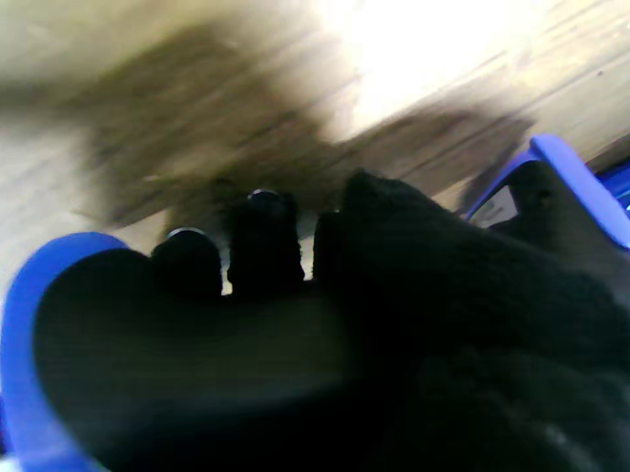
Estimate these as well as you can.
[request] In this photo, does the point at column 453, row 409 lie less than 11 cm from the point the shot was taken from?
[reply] Yes
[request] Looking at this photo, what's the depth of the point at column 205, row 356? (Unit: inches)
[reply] About 2.7 in.
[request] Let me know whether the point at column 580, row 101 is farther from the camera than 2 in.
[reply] Yes
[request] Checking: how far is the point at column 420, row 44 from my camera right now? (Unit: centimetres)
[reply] Maybe 8.0 cm.
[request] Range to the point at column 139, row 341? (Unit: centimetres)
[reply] Around 6.7 cm.
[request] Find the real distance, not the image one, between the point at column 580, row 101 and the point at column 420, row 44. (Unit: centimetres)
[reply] 9.6 cm
